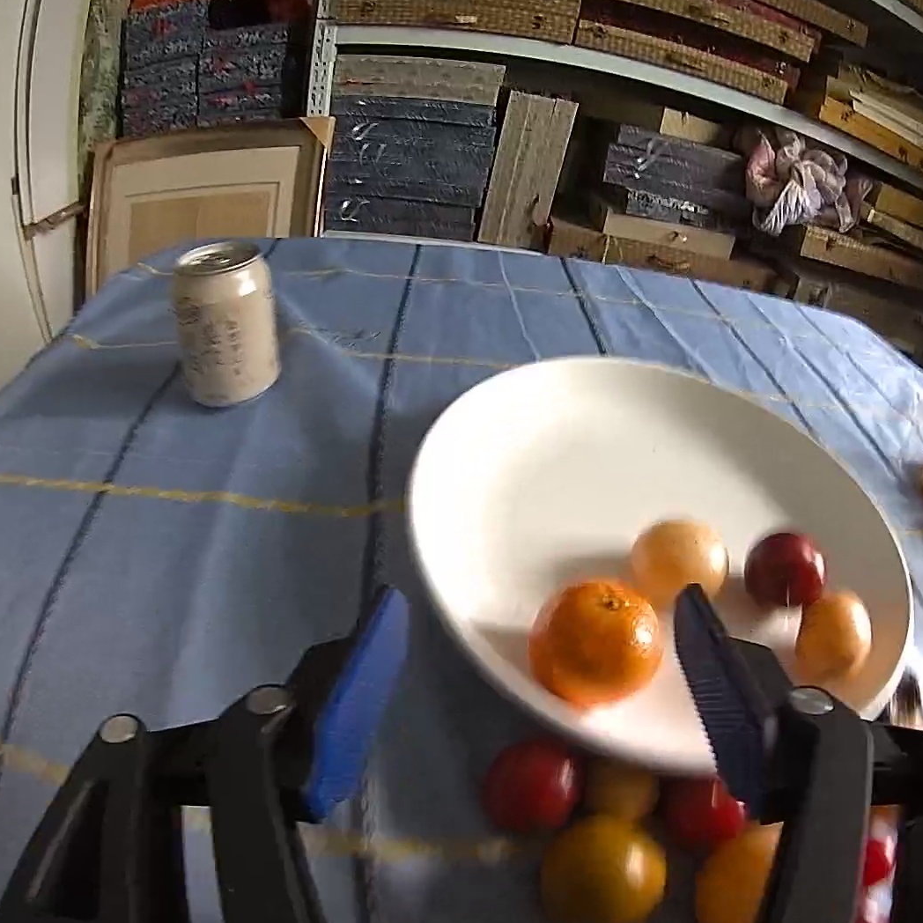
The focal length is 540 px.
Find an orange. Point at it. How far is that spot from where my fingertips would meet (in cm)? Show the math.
Where the fingertips would meet: at (540, 596), depth ≈ 13.1 cm
Orange: at (594, 641), depth ≈ 16.9 cm
Forward = object depth - fingertip depth = 16.9 - 13.1 = 3.8 cm
Right of the fingertips ≈ 1.8 cm
Down from the fingertips ≈ 2.6 cm
Distance = sqrt(forward^2 + right^2 + down^2) = sqrt(3.8^2 + 1.8^2 + 2.6^2) = 4.9 cm
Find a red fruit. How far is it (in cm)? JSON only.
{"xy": [531, 780], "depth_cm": 14.7}
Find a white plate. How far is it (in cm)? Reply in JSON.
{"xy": [541, 474], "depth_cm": 28.8}
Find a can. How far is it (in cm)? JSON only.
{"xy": [223, 295], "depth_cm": 25.1}
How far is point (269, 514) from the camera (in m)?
0.241
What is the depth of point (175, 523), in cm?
22.3
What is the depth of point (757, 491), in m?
0.314
